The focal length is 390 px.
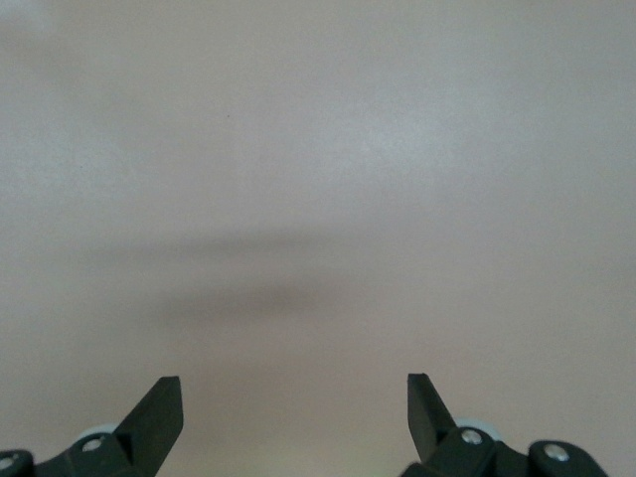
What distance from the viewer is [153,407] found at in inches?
4.95

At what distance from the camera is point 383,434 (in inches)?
25.91

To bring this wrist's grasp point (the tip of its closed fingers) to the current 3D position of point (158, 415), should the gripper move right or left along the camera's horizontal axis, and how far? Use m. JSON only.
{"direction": "left", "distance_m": 0.044}

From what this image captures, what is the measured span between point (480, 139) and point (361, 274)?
0.896 ft

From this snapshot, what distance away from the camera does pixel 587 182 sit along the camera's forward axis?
0.577m

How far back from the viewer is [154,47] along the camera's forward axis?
1.867 feet

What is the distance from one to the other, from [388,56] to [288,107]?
0.536 feet

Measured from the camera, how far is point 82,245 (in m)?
0.624

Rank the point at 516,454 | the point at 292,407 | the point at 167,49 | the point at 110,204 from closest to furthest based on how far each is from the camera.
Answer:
the point at 516,454 → the point at 167,49 → the point at 110,204 → the point at 292,407

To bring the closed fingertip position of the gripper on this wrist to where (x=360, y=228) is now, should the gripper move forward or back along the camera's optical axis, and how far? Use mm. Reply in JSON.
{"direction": "forward", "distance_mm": 438}

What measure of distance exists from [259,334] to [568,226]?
51.7 cm

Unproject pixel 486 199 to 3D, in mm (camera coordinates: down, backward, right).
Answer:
(-63, -587, 254)

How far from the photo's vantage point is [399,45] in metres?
0.556

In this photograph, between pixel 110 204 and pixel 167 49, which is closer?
pixel 167 49

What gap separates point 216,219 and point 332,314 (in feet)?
0.791

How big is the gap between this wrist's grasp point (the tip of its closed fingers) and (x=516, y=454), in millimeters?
88

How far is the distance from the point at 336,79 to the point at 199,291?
1.297ft

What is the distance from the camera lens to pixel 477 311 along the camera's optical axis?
61.5cm

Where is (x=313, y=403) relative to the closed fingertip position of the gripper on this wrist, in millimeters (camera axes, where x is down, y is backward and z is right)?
(220, -489, -1)

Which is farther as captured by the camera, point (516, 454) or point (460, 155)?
point (460, 155)

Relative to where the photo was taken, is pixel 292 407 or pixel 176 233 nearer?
pixel 176 233

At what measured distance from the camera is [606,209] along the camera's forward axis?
0.581 m

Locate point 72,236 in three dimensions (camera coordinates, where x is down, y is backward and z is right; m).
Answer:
(-0.007, -0.621, -0.405)

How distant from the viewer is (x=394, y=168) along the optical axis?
1.920 feet

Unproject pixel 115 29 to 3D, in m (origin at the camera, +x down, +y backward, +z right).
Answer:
(-0.314, -0.567, -0.305)

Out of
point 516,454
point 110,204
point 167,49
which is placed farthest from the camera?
point 110,204

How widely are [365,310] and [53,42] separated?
0.630 metres
